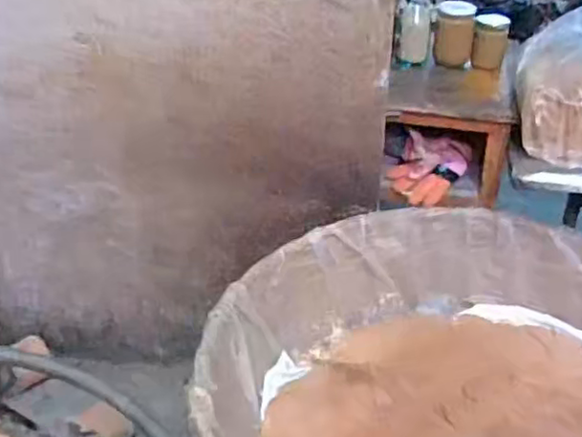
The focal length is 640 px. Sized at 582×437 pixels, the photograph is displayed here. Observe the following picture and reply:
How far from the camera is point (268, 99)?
114.2 centimetres

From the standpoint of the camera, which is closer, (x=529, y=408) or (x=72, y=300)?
(x=529, y=408)

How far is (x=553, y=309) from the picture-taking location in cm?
111.8

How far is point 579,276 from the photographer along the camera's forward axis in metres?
1.076

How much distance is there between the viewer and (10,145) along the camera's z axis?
1.281 m

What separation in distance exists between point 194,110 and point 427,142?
446 millimetres

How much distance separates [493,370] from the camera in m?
1.035

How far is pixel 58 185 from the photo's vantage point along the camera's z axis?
52.31 inches

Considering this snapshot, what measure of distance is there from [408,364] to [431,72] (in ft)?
1.779

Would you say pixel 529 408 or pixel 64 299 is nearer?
pixel 529 408

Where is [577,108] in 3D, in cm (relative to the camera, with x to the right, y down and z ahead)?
(46.2, -17.7, 99.8)

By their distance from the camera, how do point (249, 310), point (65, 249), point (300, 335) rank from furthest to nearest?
point (65, 249)
point (300, 335)
point (249, 310)

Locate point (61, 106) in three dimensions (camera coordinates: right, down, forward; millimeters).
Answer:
(-419, -205, 1228)

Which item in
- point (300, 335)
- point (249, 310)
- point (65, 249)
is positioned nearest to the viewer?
point (249, 310)

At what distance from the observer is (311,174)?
1199mm

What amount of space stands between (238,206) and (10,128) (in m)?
0.447

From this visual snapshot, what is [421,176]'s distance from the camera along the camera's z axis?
1.210 metres

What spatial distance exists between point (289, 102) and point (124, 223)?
45.0 centimetres

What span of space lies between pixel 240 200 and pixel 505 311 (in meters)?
0.542

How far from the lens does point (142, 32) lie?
1122mm

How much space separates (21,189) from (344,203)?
0.649m

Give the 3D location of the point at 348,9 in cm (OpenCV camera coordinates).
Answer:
(9.4, -33.6, 103.5)

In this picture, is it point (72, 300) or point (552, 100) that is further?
point (72, 300)
